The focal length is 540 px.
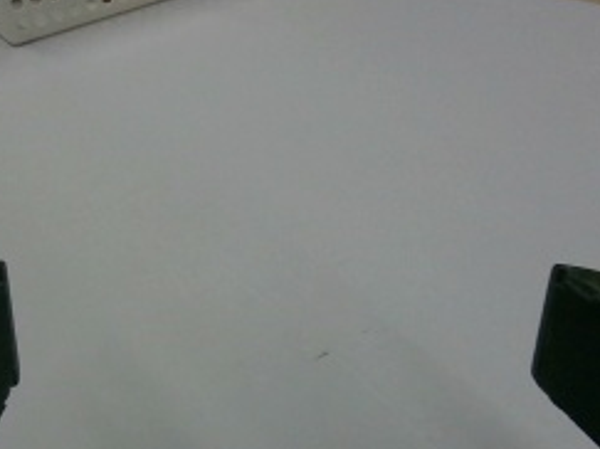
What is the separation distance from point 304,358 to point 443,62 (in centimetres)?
24.9

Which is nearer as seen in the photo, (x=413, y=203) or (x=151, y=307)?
(x=151, y=307)

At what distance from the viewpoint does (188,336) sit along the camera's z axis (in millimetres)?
190

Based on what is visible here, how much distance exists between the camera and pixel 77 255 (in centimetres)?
21.9

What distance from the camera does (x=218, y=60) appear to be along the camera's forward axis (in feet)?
1.199

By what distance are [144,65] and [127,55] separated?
0.024 meters

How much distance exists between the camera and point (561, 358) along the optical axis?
9.0 centimetres

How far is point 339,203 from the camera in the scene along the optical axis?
250mm

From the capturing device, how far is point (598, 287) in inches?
3.31

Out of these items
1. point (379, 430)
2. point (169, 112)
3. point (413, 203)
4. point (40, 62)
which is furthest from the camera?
point (40, 62)

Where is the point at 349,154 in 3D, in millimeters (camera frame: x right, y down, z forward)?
(24, -36, 281)

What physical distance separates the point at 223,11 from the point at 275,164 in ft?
0.721

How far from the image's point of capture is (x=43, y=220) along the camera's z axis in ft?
0.772

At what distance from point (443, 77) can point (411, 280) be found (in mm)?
178

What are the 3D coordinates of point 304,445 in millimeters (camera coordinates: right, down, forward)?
(1, 67, 161)

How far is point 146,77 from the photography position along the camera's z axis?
34.6cm

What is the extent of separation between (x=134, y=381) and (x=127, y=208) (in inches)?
3.77

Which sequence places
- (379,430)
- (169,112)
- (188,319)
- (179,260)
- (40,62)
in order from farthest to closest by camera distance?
(40,62) > (169,112) > (179,260) > (188,319) > (379,430)

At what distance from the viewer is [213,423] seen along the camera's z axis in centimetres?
16.4

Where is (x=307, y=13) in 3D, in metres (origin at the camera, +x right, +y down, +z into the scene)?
(0.004, -0.164, 0.429)

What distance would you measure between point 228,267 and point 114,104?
0.159 m

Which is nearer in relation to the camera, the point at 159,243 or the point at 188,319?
the point at 188,319

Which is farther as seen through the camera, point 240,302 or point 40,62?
point 40,62
